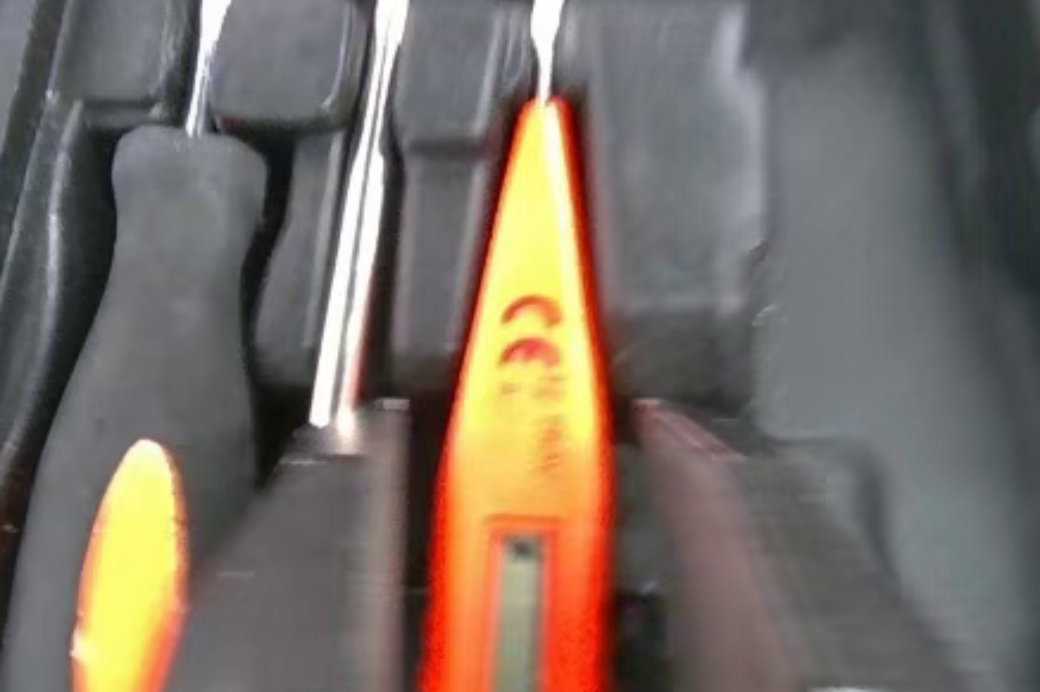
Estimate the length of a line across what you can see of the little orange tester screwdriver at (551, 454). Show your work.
Physical size ≈ 1.6 cm
Opposite edges: (449, 444), (612, 460)
Apparent size = √((612 - 449)² + (460 - 444)²) = 164 px
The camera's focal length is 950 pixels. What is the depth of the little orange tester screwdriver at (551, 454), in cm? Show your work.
Distance from the camera = focal length · physical size / apparent size = 950 · 1.6 / 164 = 9.3 cm
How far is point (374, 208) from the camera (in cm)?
10.7
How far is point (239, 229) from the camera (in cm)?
10.6
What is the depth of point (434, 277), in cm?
10.4
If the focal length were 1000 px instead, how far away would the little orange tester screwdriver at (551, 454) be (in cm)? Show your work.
Distance from the camera = focal length · physical size / apparent size = 1000 · 1.6 / 164 = 9.8 cm
